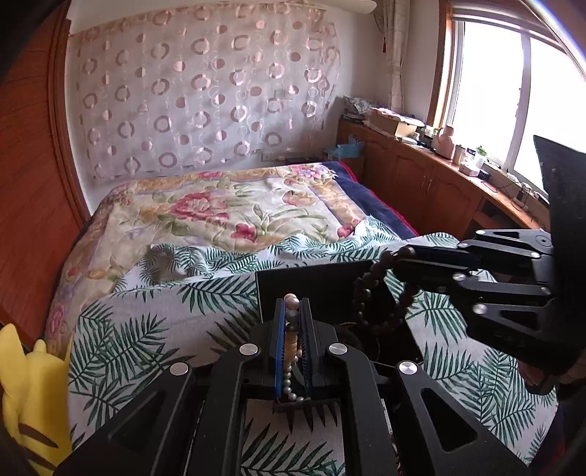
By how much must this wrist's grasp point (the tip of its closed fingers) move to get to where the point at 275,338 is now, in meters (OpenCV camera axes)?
(-0.007, 0.001, -0.044)

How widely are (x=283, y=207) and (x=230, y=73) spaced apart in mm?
1328

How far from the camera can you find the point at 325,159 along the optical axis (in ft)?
6.209

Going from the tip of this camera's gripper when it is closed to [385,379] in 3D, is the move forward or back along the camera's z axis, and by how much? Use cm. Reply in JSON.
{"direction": "back", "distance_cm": 6.4}

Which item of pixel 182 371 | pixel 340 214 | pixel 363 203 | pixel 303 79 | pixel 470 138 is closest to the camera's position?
pixel 182 371

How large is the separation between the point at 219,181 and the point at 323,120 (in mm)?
1292

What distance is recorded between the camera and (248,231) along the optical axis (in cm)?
80.9

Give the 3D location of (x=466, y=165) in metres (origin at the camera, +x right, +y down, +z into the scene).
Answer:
(1.068, -0.515, 1.005)

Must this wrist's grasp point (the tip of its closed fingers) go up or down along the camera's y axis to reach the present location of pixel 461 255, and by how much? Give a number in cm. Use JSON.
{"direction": "up", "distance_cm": 3.1}

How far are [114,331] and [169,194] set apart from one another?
0.973 meters

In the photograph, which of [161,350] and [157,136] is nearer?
[161,350]

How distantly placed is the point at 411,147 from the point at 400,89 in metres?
0.781

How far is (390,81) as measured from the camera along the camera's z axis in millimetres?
1463

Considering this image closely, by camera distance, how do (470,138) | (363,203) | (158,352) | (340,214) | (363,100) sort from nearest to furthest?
(158,352), (340,214), (363,203), (470,138), (363,100)

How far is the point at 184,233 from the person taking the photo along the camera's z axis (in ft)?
2.526

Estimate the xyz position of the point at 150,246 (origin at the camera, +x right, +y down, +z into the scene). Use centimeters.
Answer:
(-51.0, -1.2, 69.1)

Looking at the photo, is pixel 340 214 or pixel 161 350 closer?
pixel 161 350

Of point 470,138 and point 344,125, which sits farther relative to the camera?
point 344,125

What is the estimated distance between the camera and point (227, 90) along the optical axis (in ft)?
4.632

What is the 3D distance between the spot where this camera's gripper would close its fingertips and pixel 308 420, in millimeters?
123

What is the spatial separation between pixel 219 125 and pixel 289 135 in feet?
2.064

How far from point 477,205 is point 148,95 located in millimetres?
2361

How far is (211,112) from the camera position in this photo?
58.49 inches

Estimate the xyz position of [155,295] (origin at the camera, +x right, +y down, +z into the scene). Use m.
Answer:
(-0.174, 0.058, 0.244)

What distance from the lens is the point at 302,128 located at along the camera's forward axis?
1.830 metres

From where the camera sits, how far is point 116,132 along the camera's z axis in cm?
120.9

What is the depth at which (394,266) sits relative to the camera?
147 mm
